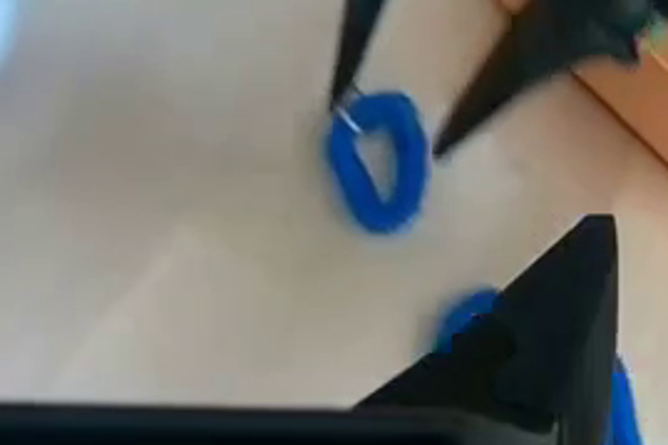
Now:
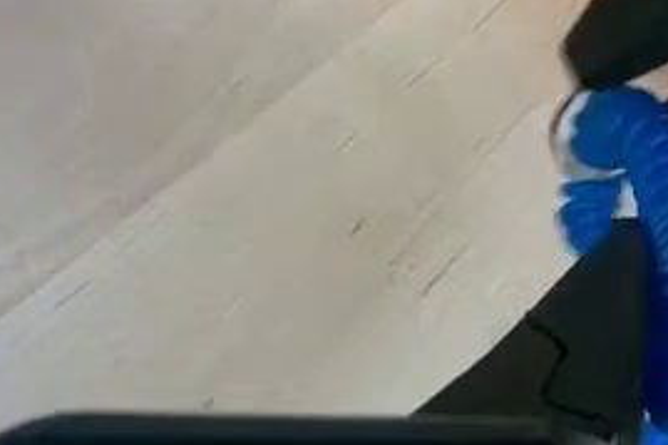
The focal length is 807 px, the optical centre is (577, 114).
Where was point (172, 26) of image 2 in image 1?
[95, 181]
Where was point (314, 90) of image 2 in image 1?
[210, 193]
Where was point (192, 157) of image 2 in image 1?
[132, 260]
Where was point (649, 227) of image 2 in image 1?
on the gripper
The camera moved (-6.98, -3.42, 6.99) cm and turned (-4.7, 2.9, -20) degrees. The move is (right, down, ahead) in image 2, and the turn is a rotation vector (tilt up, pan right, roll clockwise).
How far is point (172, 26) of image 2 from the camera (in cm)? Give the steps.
Match in image 1: (95, 181)
Lens distortion: small
With the camera's turn undone = (95, 181) rotated by (4.7, -2.9, 20) degrees = (54, -65)
Shift in x = 54 - 172 = -118 px
Pixels from centre = 54 - 577 = -523 px
Depth = (focal length * move right - pixels from centre * move ahead) / shift = (807 * (-6.98) - (-523) * 6.99) / (-118) = (-5632.86 - (-3655.77)) / (-118) = -1977.09 / (-118) = 16.8 cm
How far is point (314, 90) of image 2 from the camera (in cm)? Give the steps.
Match in image 1: (210, 193)
Lens distortion: small
With the camera's turn undone = (210, 193) rotated by (4.7, -2.9, 20) degrees = (166, -12)
Shift in x = 166 - 314 = -148 px
Pixels from centre = 166 - 577 = -411 px
Depth = (focal length * move right - pixels from centre * move ahead) / shift = (807 * (-6.98) - (-411) * 6.99) / (-148) = (-5632.86 - (-2872.89)) / (-148) = -2759.97 / (-148) = 18.6 cm
